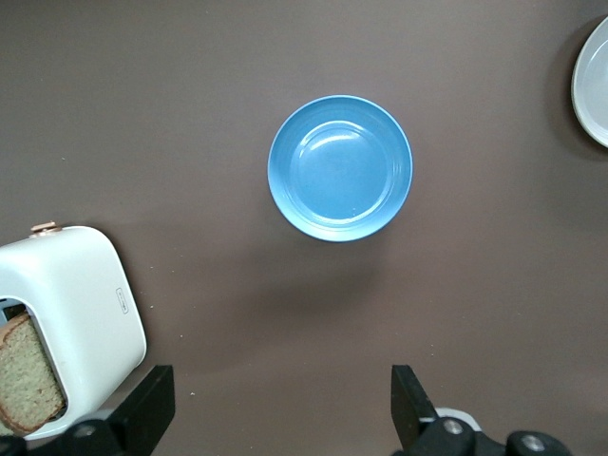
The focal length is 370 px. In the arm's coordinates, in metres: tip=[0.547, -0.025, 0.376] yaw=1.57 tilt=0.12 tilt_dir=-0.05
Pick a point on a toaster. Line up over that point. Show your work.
Toaster: pixel (62, 273)
Where the gripper would land: (301, 221)
Gap right in the image ≈ -0.274 m
Gap up in the image ≈ -0.034 m
Image right, in the arm's axes = (cos(yaw), sin(yaw)) = (cos(1.57), sin(1.57)) = (0.001, 1.000)
Image up, in the arm's axes = (-sin(yaw), cos(yaw)) = (-1.000, 0.001)
Move = gap right · image right + gap up · image up = -0.274 · (0.001, 1.000) + (-0.034) · (-1.000, 0.001) = (0.034, -0.274) m
New position = tip + move = (0.547, -0.025) + (0.034, -0.274) = (0.581, -0.299) m
Distance to move = √(0.034² + (-0.274)²) = 0.276 m
Lined up to begin with (within 0.02 m)? 0.276 ≥ 0.02, so no
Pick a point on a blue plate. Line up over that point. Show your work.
Blue plate: pixel (340, 154)
Where the gripper would land: (301, 221)
Gap right in the image ≈ 0.056 m
Gap up in the image ≈ 0.092 m
Image right, in the arm's axes = (cos(yaw), sin(yaw)) = (cos(1.57), sin(1.57)) = (0.001, 1.000)
Image up, in the arm's axes = (-sin(yaw), cos(yaw)) = (-1.000, 0.001)
Move = gap right · image right + gap up · image up = 0.056 · (0.001, 1.000) + 0.092 · (-1.000, 0.001) = (-0.092, 0.056) m
New position = tip + move = (0.547, -0.025) + (-0.092, 0.056) = (0.455, 0.031) m
Distance to move = √((-0.092)² + 0.056²) = 0.108 m
Lined up to begin with (within 0.02 m)? 0.108 ≥ 0.02, so no
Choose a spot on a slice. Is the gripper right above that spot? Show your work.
Slice: pixel (30, 391)
Where the gripper would land: (301, 221)
Gap right in the image ≈ -0.279 m
Gap up in the image ≈ -0.141 m
Image right, in the arm's axes = (cos(yaw), sin(yaw)) = (cos(1.57), sin(1.57)) = (0.001, 1.000)
Image up, in the arm's axes = (-sin(yaw), cos(yaw)) = (-1.000, 0.001)
Move = gap right · image right + gap up · image up = -0.279 · (0.001, 1.000) + (-0.141) · (-1.000, 0.001) = (0.141, -0.279) m
New position = tip + move = (0.547, -0.025) + (0.141, -0.279) = (0.688, -0.304) m
Distance to move = √(0.141² + (-0.279)²) = 0.313 m
Lined up (within 0.02 m)? 0.313 ≥ 0.02, so no
